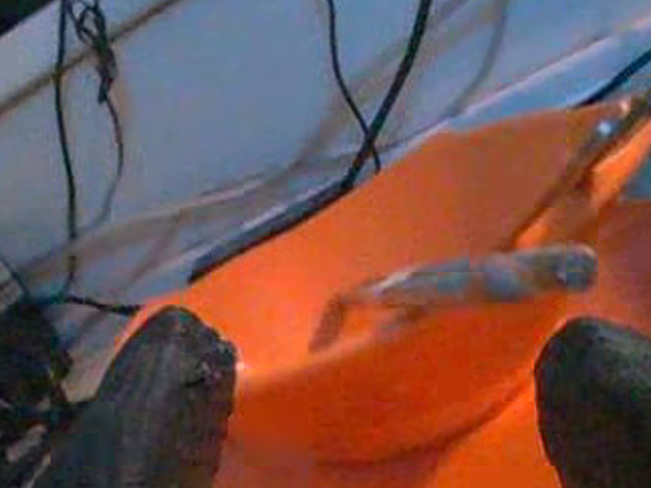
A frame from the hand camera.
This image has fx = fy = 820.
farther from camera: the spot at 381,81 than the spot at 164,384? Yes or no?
yes
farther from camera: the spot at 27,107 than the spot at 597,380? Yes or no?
yes
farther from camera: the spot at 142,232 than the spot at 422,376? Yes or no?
yes
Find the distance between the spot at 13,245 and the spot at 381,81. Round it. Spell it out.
thirteen inches
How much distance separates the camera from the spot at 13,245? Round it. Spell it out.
twenty-five inches
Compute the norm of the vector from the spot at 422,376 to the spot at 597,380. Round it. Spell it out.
five inches
